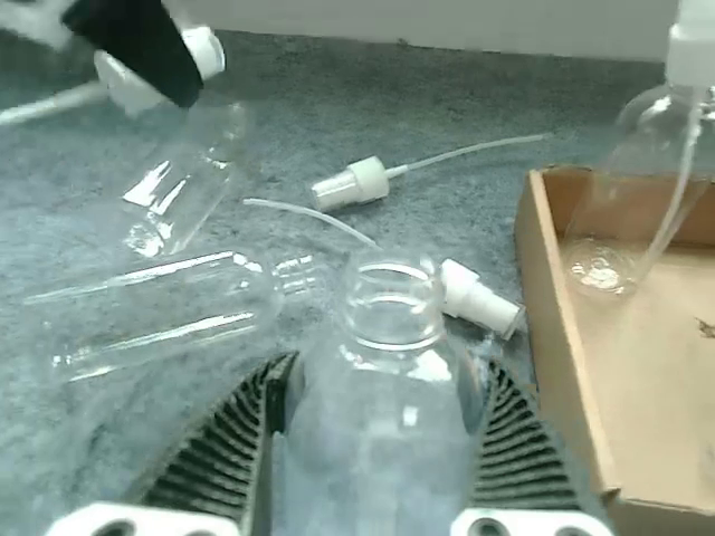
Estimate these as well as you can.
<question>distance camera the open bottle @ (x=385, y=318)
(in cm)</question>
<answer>10.3</answer>
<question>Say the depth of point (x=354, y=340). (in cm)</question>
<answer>10.4</answer>
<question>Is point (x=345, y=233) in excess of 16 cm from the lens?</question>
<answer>yes</answer>
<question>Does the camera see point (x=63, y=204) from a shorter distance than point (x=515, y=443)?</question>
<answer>no</answer>
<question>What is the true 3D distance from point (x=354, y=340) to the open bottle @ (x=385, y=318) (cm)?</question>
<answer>0.8</answer>
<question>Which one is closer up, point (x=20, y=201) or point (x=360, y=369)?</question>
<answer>point (x=360, y=369)</answer>
